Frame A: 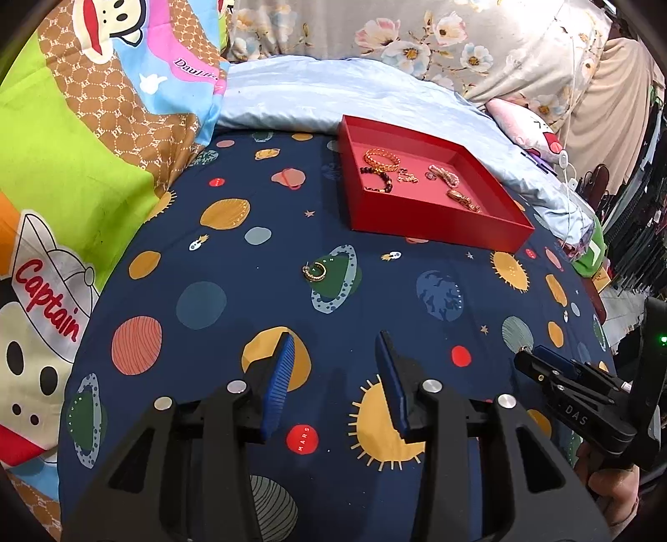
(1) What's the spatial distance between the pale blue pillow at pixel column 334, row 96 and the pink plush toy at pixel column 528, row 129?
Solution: about 89.4 cm
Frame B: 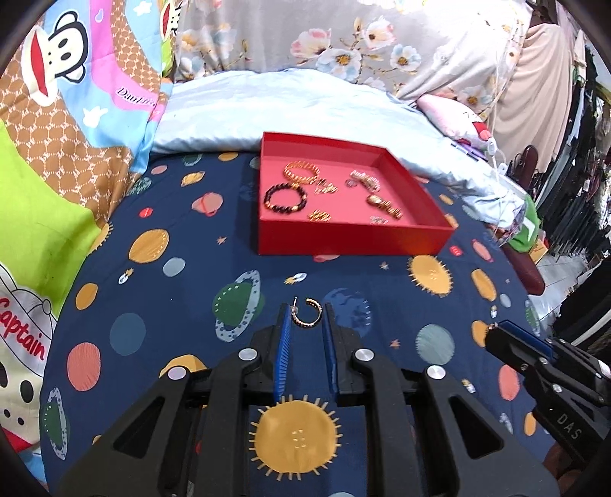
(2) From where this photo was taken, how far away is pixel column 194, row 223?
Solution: about 25.6 cm
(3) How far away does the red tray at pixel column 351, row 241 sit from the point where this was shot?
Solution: about 24.3 cm
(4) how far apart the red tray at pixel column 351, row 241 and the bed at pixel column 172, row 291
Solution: about 18.5 cm
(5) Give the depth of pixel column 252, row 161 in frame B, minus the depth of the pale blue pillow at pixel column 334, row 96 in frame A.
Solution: -10.6 cm
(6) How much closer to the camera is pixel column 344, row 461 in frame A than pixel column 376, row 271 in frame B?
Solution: 12.8 cm
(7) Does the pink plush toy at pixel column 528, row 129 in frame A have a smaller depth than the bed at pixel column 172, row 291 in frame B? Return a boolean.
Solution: false
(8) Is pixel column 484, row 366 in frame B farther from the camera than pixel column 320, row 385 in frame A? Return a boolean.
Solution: true
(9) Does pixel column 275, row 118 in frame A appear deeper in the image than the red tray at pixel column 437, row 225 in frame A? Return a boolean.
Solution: true
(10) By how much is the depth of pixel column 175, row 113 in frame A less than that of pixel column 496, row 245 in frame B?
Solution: 8.6 cm
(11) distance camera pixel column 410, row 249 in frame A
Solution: about 25.0 cm
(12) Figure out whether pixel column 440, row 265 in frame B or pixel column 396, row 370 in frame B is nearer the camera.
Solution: pixel column 396, row 370 in frame B
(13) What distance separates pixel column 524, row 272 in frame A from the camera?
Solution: about 27.1 cm
